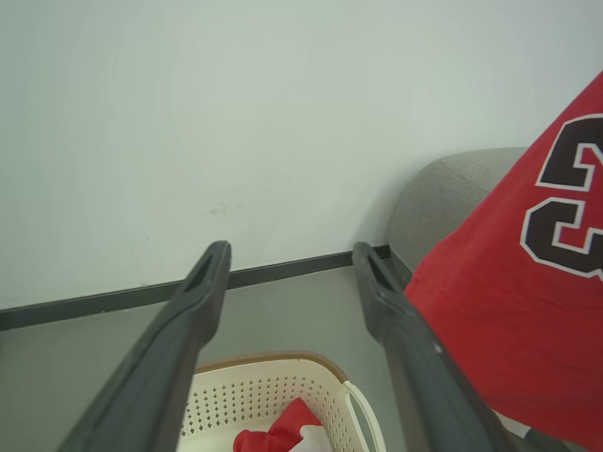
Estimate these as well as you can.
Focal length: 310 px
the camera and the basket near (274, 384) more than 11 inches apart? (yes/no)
yes
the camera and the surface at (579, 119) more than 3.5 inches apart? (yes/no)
yes
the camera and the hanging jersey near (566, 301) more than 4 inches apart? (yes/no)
yes
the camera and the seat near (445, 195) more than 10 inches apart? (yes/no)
yes
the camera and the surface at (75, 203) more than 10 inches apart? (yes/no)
yes
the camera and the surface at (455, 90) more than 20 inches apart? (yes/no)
yes
